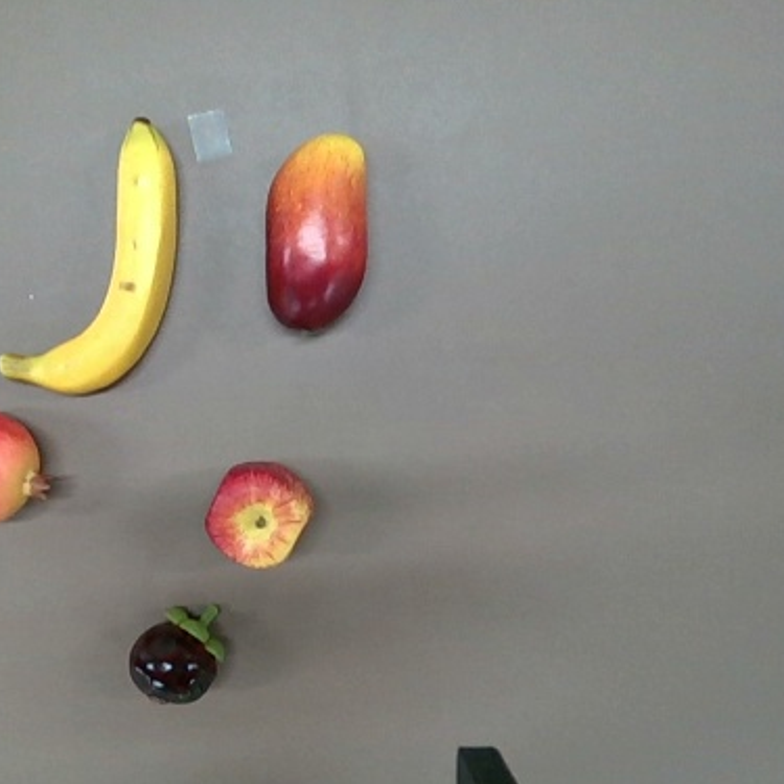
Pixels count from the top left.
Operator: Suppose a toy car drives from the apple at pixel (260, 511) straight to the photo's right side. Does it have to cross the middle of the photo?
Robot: yes
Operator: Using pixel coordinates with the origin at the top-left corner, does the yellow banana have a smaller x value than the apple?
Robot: yes
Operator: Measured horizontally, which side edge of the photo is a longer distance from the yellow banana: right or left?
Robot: right
